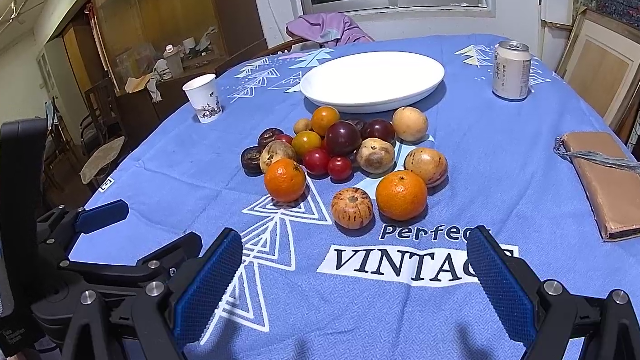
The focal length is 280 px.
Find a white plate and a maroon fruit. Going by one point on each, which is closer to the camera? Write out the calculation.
White plate: at (382, 80), depth ≈ 51.9 cm
Maroon fruit: at (343, 135), depth ≈ 30.2 cm
Comparison: 30.2 < 51.9
Answer: maroon fruit
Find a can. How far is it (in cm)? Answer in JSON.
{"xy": [513, 58], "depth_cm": 36.7}
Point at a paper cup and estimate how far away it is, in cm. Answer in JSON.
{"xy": [200, 90], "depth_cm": 46.7}
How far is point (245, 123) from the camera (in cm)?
47.3
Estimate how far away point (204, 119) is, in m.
0.505
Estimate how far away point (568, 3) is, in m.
1.065
